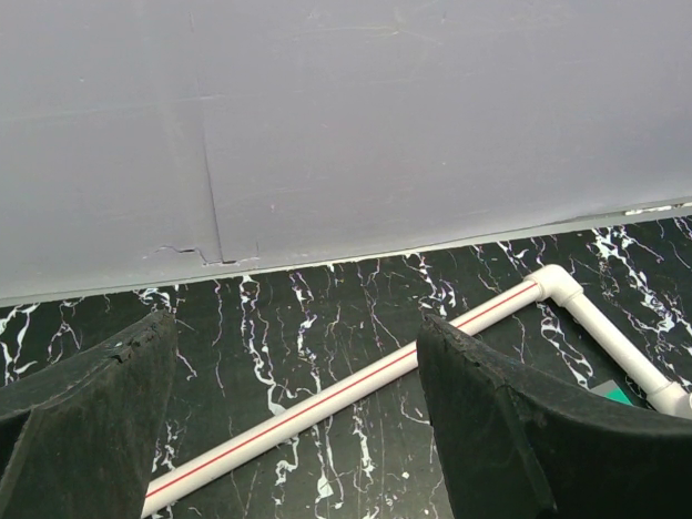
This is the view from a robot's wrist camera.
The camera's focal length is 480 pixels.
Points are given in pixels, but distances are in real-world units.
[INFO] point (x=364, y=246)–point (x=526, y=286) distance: 195 mm.
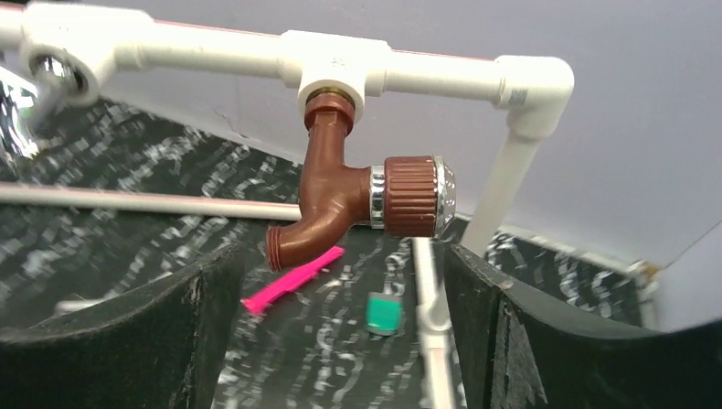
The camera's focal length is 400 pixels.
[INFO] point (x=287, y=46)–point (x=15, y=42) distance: 145 mm.
